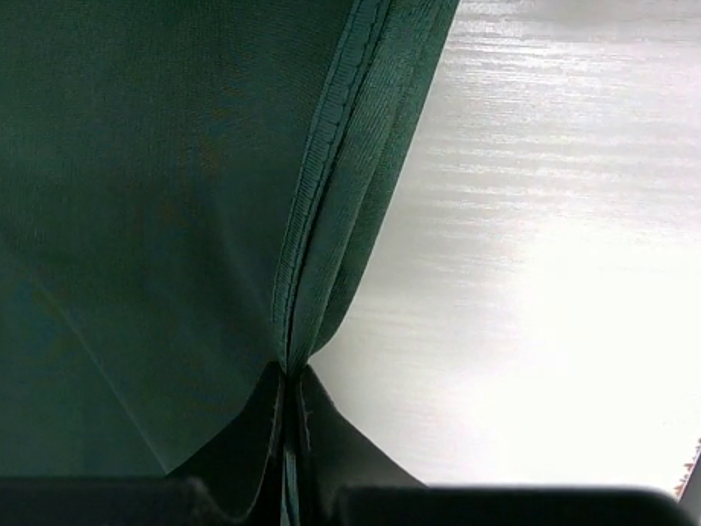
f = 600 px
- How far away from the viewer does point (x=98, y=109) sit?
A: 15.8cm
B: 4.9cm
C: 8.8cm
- A
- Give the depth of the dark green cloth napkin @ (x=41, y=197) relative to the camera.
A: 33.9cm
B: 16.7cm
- B
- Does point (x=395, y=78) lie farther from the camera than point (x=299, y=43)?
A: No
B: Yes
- A
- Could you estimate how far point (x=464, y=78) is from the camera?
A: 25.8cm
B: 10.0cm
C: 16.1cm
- C
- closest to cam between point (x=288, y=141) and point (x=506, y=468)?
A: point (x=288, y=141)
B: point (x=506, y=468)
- A
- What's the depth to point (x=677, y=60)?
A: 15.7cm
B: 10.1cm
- A
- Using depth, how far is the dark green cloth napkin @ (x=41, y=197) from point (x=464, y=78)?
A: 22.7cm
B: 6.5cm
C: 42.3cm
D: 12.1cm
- D
